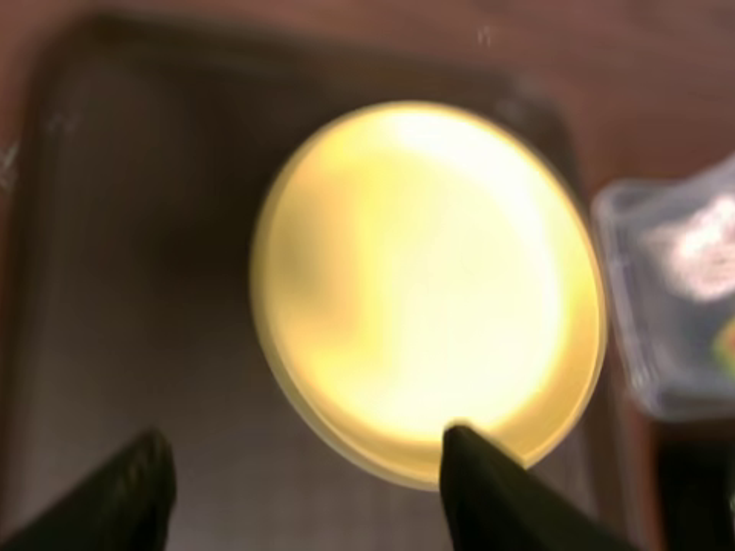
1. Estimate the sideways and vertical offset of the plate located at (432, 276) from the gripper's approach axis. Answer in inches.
right: 2.8 / down: 1.6
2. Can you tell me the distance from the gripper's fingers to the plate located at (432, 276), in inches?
7.1
